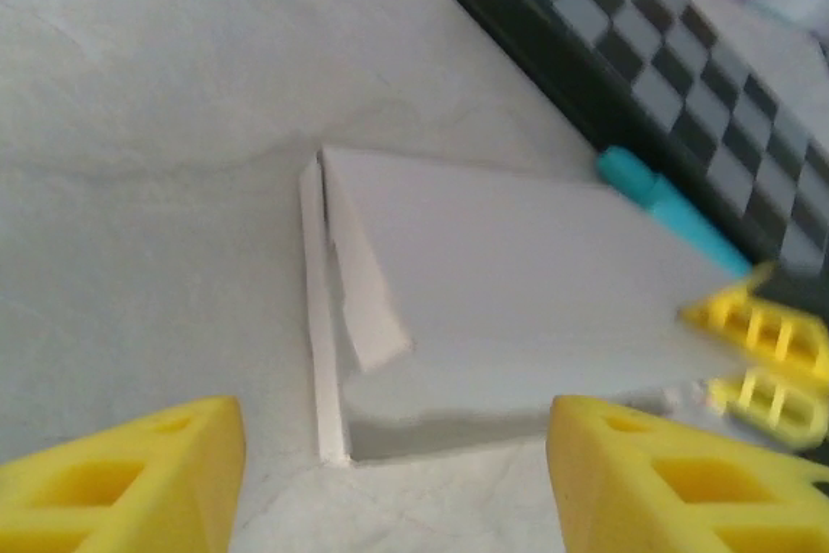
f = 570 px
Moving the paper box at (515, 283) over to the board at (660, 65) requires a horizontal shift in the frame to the right.
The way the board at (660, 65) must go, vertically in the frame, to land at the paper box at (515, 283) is down.
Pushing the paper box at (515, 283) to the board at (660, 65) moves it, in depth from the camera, farther
